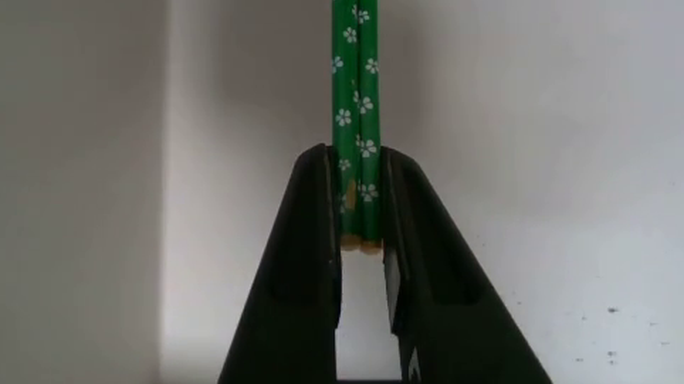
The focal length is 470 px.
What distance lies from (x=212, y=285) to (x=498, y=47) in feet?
0.555

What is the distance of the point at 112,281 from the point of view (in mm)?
171

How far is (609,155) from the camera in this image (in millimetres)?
204

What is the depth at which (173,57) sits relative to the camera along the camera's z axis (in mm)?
200

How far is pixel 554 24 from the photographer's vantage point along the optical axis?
200 millimetres

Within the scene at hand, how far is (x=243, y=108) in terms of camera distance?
0.210 meters

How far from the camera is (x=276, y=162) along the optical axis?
214 mm

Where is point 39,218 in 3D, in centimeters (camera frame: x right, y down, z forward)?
(-8.8, 0.8, 13.0)

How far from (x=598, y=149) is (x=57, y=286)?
0.703 feet

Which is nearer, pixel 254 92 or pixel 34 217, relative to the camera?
pixel 34 217

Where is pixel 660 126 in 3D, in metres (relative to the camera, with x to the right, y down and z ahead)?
(0.135, -0.028, 0.201)

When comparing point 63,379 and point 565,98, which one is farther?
point 565,98

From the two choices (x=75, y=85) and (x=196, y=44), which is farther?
(x=196, y=44)

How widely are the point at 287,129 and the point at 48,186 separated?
10.4 cm

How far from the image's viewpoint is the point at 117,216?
0.560ft

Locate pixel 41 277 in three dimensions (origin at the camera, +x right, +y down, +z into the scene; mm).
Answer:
(-89, 25, 134)

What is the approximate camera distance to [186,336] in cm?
22.0

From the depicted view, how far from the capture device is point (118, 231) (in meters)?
0.173

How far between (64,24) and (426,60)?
140mm

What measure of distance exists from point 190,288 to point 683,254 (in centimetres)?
21.9
